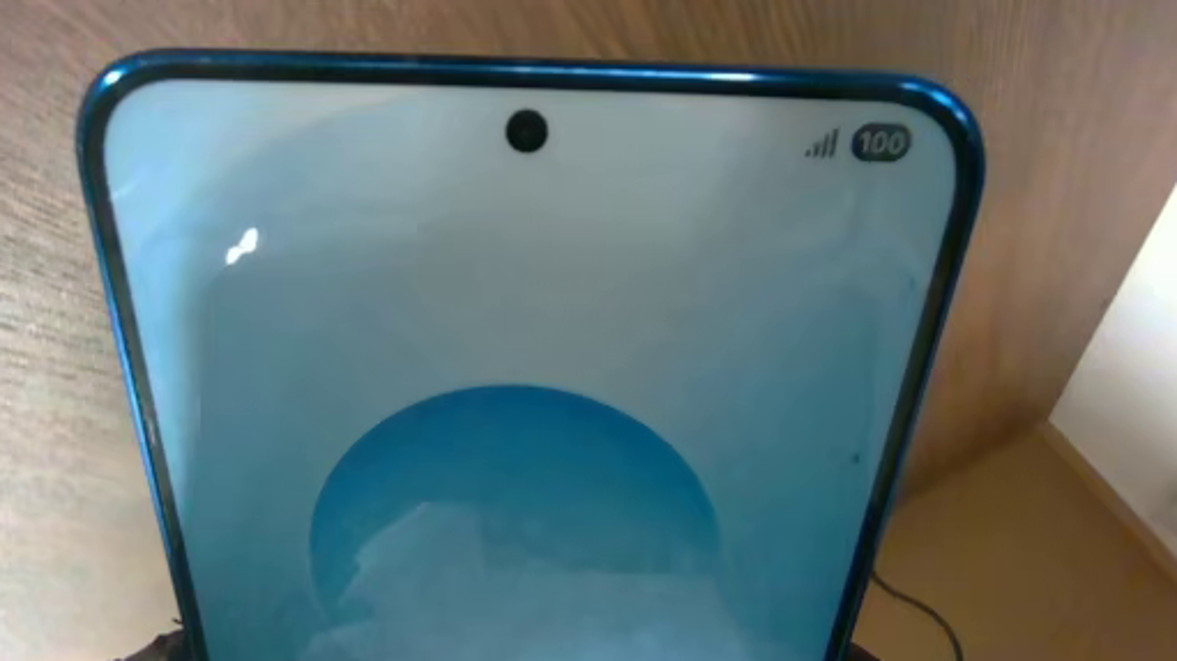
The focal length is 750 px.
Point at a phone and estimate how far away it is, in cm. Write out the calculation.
Position in the image: (530, 298)
Opposite edges: (142, 436), (899, 457)
Apparent size = √((899 − 142)² + (457 − 436)²) = 757 px
True size ≈ 7.5 cm
Depth = focal length × true size ÷ apparent size = 750 × 7.5 ÷ 757 = 7.4 cm
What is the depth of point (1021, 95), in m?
0.284
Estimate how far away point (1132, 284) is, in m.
0.538
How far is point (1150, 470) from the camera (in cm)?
71.4
